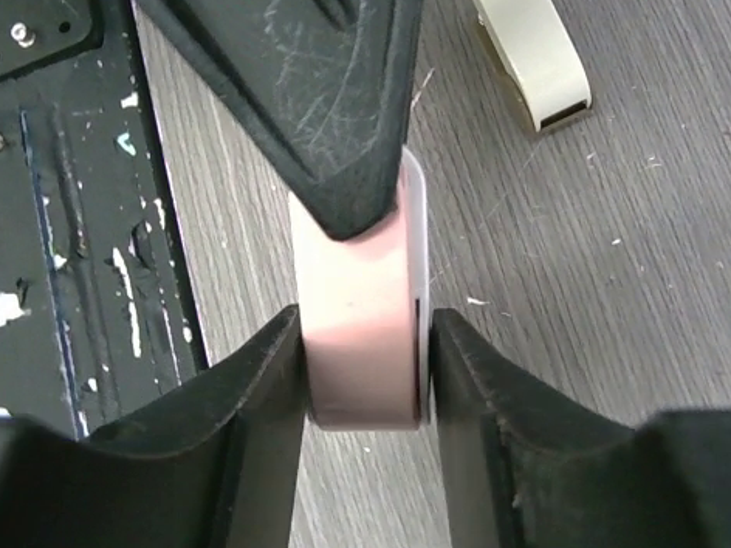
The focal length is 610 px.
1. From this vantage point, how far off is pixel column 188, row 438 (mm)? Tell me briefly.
Roughly 71mm.
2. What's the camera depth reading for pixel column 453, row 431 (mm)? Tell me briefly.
Estimated at 111mm.
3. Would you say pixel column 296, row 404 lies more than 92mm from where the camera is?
yes
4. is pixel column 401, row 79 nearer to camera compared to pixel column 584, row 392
yes
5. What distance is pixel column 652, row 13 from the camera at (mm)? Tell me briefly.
I'd estimate 231mm.
